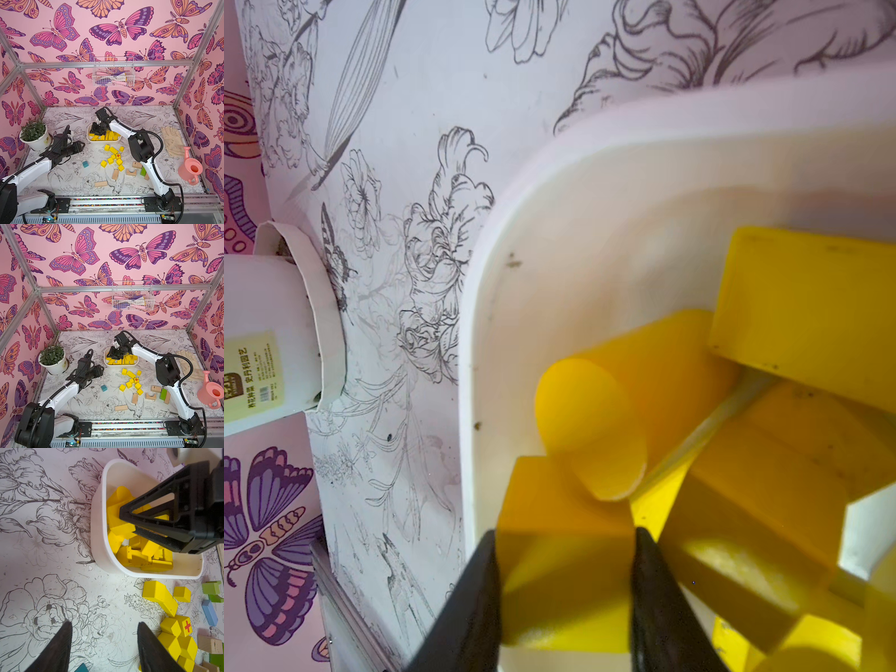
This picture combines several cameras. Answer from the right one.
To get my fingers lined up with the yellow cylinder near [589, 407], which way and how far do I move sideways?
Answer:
0.005 metres right
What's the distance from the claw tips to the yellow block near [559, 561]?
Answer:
roughly 0.013 metres
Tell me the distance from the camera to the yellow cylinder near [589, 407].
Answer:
roughly 0.078 metres
